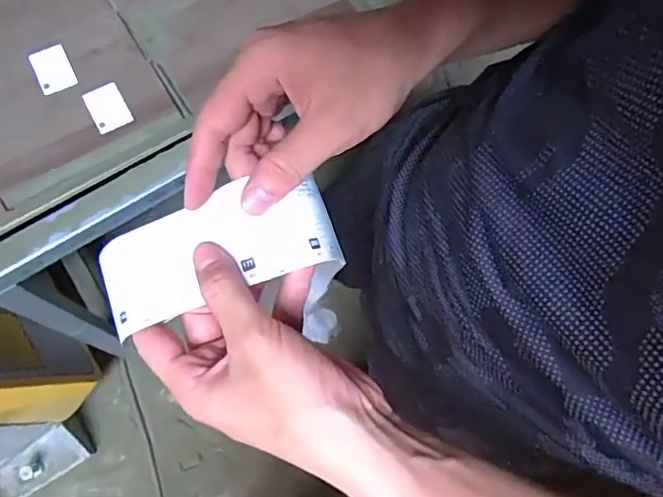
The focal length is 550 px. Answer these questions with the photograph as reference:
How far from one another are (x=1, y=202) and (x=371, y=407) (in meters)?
0.54

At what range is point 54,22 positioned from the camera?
2.237 ft

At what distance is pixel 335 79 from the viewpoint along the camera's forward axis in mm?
273

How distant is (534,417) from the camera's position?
34.2 centimetres

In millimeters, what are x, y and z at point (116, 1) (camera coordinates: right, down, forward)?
(-279, -320, 696)

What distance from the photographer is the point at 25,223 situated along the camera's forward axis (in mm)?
636

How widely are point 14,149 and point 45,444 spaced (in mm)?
961

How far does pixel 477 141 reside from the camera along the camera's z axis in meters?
0.34

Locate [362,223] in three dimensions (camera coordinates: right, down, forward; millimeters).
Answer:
(29, -23, 523)

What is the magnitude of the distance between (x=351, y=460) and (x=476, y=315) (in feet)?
0.40

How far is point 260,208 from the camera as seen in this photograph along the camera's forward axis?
309 mm

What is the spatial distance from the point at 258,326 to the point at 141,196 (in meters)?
0.47

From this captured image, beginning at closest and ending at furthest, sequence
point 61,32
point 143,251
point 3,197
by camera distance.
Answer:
1. point 143,251
2. point 3,197
3. point 61,32

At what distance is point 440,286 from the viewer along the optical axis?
358 millimetres

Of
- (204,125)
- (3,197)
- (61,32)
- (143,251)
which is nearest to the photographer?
(204,125)

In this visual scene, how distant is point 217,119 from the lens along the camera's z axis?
284 millimetres

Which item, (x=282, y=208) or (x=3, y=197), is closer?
(x=282, y=208)

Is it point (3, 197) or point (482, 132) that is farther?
point (3, 197)

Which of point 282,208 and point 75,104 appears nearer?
point 282,208

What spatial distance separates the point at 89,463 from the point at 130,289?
4.287 feet

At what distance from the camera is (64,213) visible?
64.9 centimetres

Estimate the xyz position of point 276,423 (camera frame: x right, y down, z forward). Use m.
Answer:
(-0.026, 0.083, 0.259)

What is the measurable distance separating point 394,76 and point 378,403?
171 millimetres
